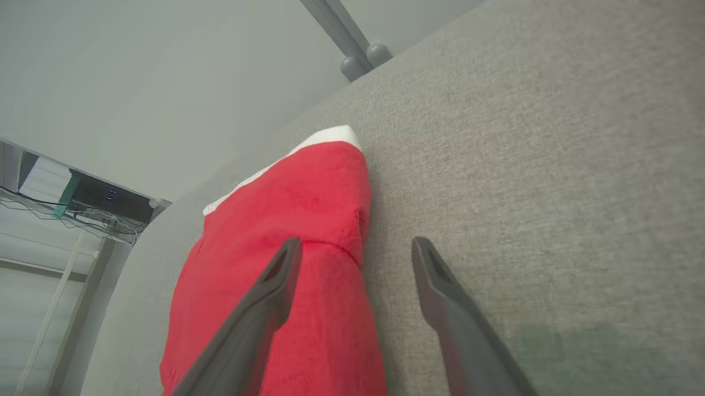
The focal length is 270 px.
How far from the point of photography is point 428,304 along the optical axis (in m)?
0.085

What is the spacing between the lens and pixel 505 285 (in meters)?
0.109

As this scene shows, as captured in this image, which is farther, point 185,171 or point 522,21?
point 185,171

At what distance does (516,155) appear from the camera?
0.427ft

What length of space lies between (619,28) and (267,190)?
0.680ft

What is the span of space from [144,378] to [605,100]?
0.424m

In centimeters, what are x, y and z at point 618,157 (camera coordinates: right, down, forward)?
(10.6, -2.5, 10.4)

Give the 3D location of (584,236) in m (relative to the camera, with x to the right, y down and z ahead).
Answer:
(0.088, 0.006, 0.100)

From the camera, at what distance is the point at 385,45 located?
0.503 m

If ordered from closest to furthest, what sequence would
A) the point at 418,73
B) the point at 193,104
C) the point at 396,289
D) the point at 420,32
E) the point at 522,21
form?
the point at 396,289, the point at 522,21, the point at 418,73, the point at 420,32, the point at 193,104

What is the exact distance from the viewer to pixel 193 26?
0.497 metres

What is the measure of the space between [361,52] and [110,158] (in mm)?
877

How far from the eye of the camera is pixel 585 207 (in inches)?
4.08

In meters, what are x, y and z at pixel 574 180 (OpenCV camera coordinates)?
(0.093, -0.017, 0.110)

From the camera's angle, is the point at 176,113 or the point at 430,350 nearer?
the point at 430,350

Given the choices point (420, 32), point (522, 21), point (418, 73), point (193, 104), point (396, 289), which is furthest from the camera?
point (193, 104)

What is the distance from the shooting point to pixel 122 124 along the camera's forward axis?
2.383ft

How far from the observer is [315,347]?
0.360ft

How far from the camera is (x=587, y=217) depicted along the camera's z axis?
0.333 ft

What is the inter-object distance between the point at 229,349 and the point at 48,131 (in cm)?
114.2

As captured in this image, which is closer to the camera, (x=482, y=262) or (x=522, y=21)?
(x=482, y=262)

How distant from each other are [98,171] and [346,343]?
1.225m

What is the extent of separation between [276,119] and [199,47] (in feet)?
0.709
